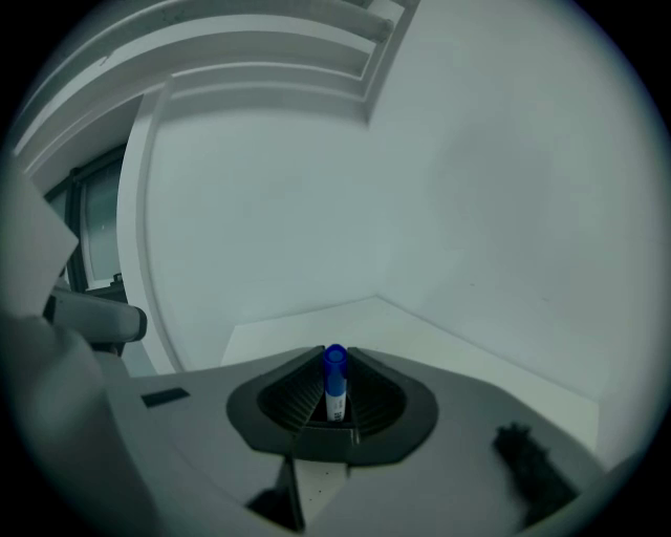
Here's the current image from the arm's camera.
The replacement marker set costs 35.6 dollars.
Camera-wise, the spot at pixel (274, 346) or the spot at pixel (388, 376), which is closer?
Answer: The spot at pixel (388, 376) is in front.
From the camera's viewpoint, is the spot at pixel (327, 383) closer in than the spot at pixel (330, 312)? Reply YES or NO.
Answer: YES
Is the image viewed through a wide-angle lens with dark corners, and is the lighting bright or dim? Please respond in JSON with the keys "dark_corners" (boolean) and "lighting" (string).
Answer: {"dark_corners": true, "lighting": "dim"}
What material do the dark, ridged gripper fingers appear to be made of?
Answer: Black plastic or rubber
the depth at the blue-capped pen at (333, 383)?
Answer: Roughly 101 millimeters.
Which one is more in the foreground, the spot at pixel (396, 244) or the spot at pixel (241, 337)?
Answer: It looks like the spot at pixel (241, 337) is nearer.
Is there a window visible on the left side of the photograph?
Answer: Yes, a window is visible on the left side.
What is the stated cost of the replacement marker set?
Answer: 35.6 dollars
